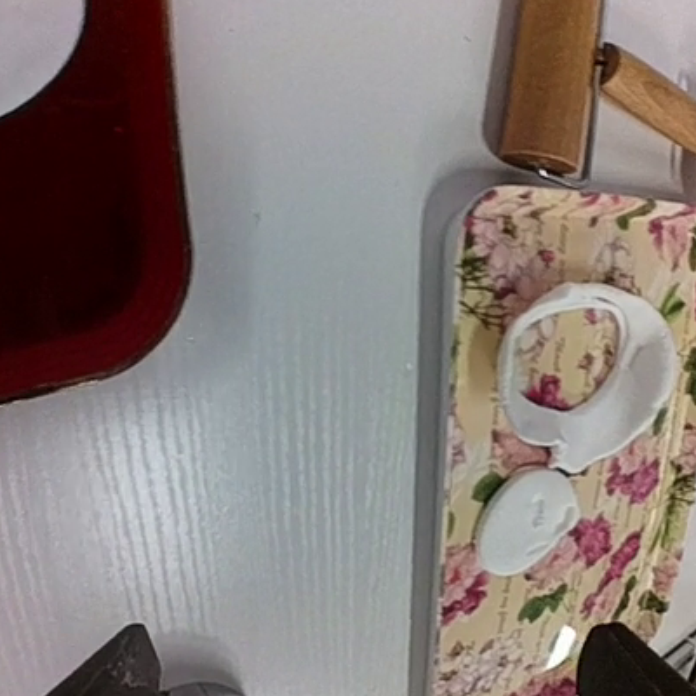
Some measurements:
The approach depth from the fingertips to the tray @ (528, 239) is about 0.16 m.
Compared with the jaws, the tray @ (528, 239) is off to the right.
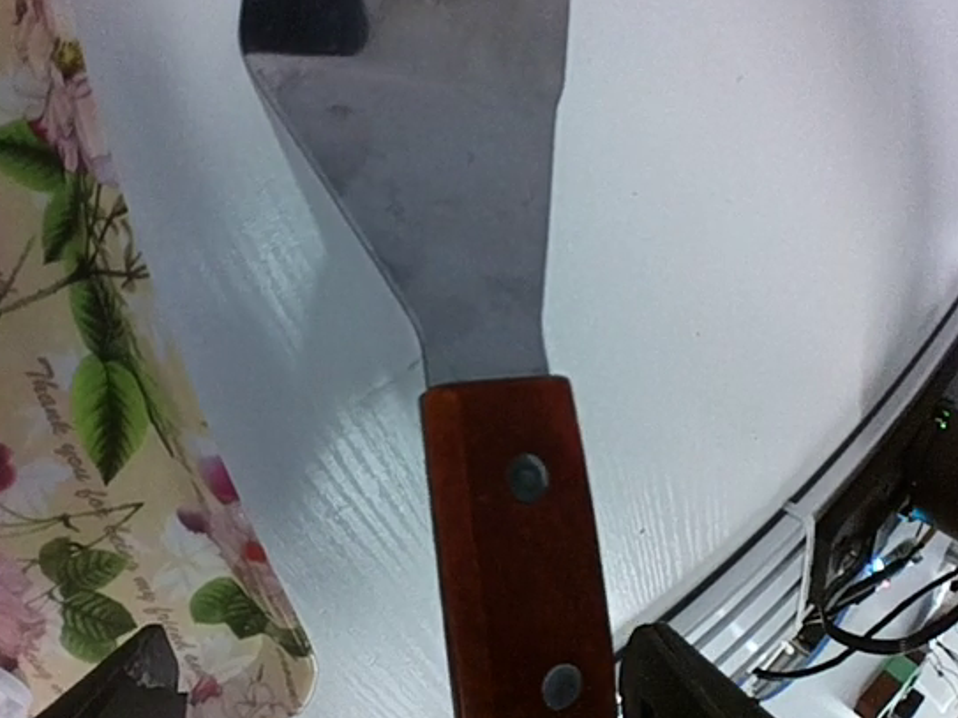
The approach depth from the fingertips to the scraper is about 0.06 m.
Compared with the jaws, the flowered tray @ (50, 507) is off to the left.
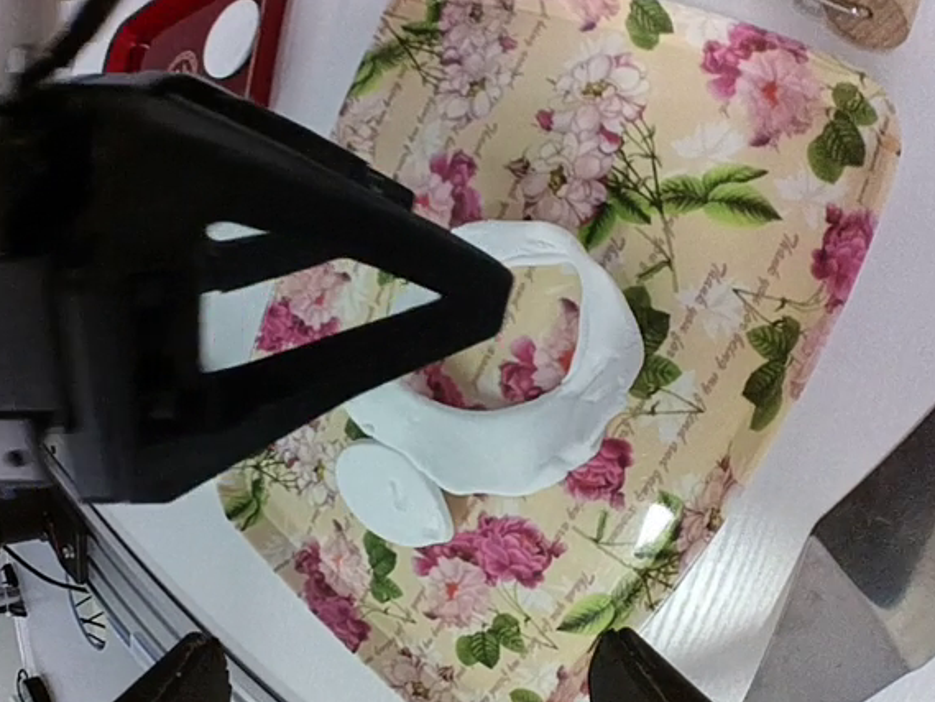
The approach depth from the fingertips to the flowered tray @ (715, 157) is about 0.11 m.
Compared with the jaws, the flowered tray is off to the right.
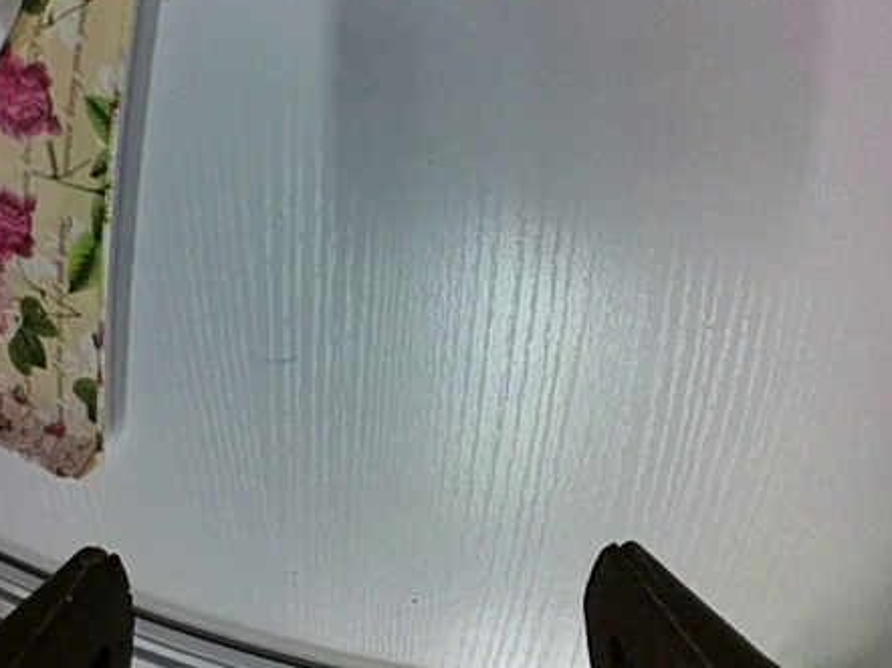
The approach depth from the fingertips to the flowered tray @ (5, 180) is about 0.14 m.
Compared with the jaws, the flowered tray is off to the left.
